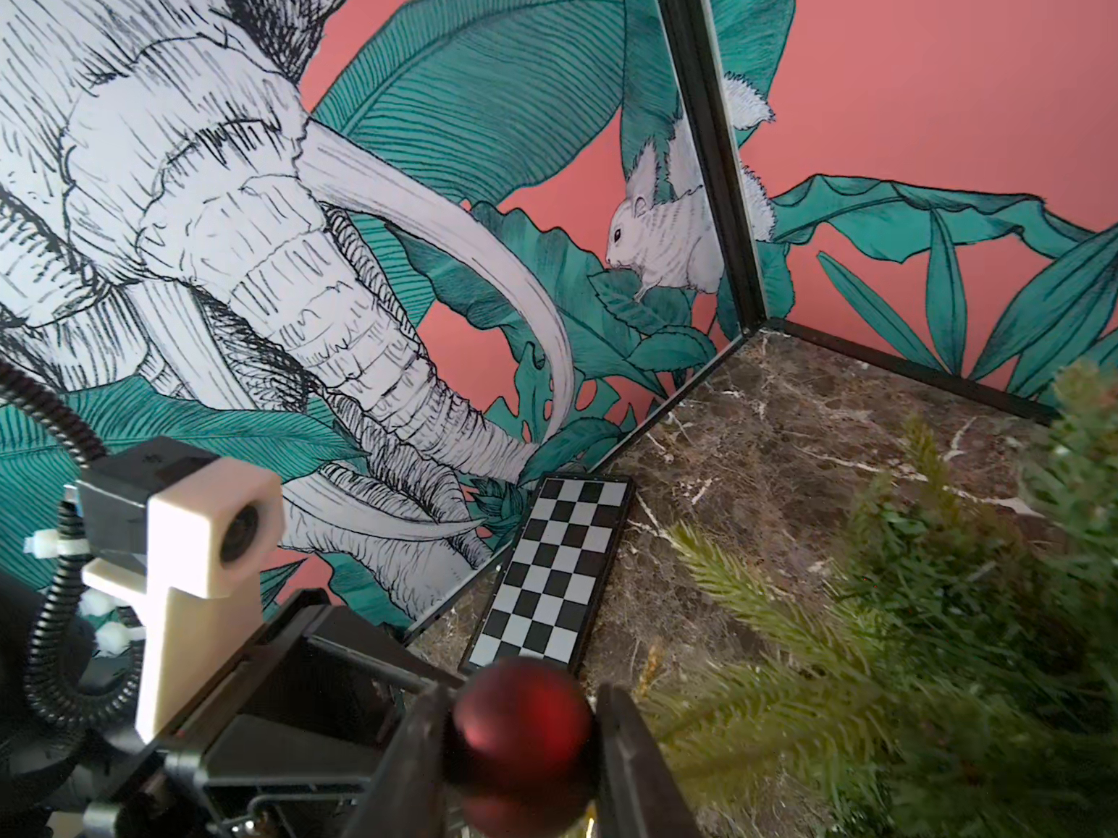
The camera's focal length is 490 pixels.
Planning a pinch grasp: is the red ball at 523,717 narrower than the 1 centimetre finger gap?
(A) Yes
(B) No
B

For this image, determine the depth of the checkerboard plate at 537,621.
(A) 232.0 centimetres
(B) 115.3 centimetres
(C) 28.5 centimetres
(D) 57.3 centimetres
D

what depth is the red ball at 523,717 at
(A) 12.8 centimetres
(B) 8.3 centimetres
B

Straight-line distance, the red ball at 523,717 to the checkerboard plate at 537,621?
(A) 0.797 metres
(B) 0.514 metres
B

